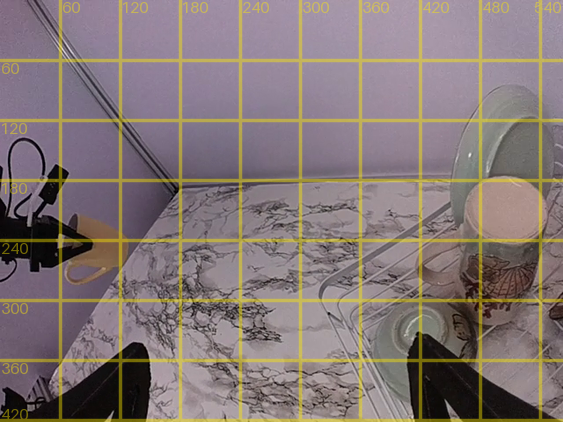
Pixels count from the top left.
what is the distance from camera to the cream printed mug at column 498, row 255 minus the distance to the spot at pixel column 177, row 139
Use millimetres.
-577 millimeters
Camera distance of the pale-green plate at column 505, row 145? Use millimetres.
237 millimeters
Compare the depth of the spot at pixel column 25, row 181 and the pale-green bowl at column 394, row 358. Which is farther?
The spot at pixel column 25, row 181
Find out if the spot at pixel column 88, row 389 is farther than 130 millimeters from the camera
No
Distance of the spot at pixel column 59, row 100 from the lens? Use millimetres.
647 millimeters
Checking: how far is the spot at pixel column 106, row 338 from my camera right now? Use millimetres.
569 millimeters
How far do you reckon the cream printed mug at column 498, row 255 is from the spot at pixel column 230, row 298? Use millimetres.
413 millimeters
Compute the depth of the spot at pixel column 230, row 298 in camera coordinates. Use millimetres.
497 millimeters
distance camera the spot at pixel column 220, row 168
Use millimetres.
774 millimeters
